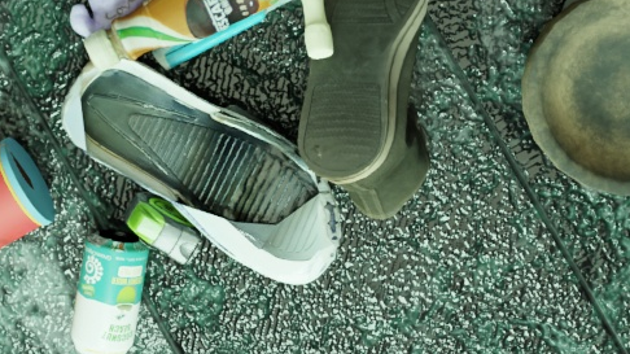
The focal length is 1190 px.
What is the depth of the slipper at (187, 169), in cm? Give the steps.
Edges: (81, 72), (336, 254)
Physical size across the line of sight ≈ 26.3 cm
Size in pixels = √((336 − 81)² + (254 − 72)²) = 313 px
Distance from the camera = focal length × physical size ÷ size in pixels = 1190 × 26.3 ÷ 313 = 100.0 cm
